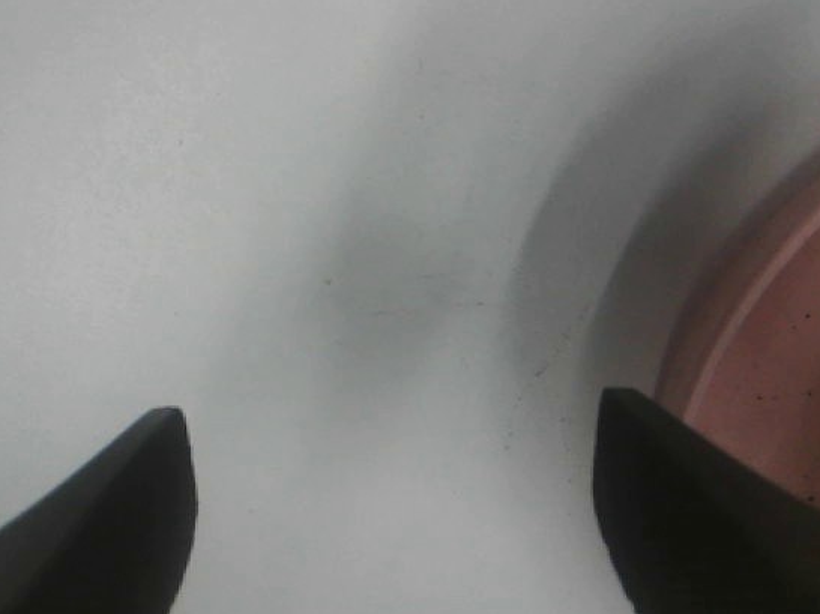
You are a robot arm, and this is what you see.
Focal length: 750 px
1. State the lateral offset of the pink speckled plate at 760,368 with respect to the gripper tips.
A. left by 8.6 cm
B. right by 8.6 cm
B. right by 8.6 cm
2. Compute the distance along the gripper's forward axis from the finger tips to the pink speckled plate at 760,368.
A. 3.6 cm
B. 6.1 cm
B. 6.1 cm
